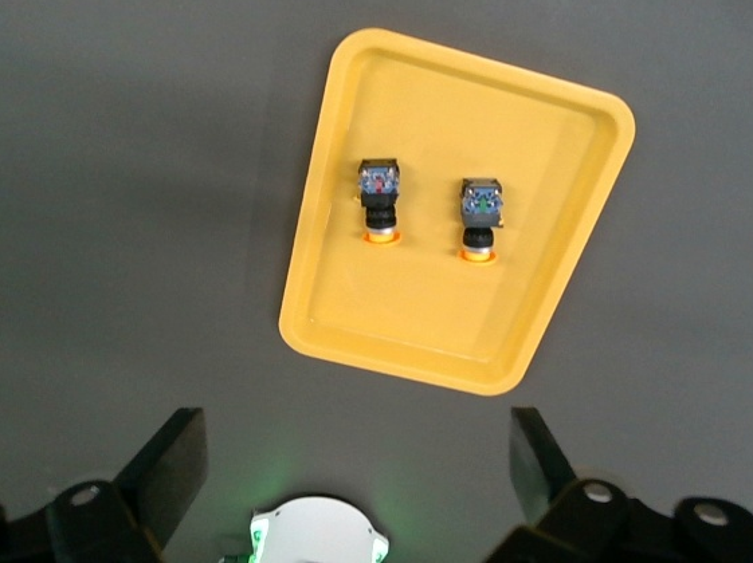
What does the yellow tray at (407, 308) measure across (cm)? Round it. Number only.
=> 26
